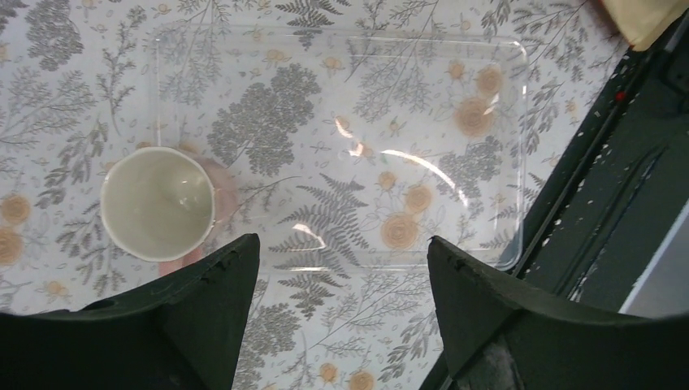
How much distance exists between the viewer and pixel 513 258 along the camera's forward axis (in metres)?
0.386

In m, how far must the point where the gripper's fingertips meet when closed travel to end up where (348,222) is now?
0.226

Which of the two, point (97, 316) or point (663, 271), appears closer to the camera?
point (97, 316)

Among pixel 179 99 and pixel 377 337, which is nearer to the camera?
pixel 179 99

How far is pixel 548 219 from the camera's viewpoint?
1.280 feet

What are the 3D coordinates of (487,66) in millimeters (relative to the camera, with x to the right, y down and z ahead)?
(153, -143, 374)

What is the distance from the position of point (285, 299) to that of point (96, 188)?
227 millimetres

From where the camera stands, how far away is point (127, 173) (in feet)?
0.820

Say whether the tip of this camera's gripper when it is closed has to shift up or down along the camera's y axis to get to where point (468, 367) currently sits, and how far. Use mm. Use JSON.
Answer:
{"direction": "down", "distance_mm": 30}

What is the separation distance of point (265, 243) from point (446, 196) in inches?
7.93

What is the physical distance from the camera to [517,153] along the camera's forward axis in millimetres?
382

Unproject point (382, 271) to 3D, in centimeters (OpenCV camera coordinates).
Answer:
(3.9, 7.9, 38.1)

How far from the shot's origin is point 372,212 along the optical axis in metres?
0.376

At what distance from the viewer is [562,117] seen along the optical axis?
38.3cm

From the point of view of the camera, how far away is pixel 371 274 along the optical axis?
0.380m

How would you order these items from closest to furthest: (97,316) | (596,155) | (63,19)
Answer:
(97,316)
(63,19)
(596,155)

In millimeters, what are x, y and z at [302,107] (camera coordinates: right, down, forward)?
(-45, -95, 364)

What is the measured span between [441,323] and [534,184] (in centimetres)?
31.7

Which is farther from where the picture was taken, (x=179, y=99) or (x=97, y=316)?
(x=179, y=99)

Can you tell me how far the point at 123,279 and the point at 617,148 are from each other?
55.7 cm

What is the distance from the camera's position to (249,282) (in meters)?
0.136

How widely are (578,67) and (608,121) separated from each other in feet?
0.232

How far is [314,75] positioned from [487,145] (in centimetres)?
20.0

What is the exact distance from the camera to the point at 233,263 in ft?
0.380

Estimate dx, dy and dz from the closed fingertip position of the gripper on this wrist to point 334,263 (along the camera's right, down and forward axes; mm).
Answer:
(-11, 51, 227)

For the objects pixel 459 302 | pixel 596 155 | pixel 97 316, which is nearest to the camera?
pixel 97 316

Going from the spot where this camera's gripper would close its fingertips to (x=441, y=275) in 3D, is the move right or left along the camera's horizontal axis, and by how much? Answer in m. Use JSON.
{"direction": "right", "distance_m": 0.037}
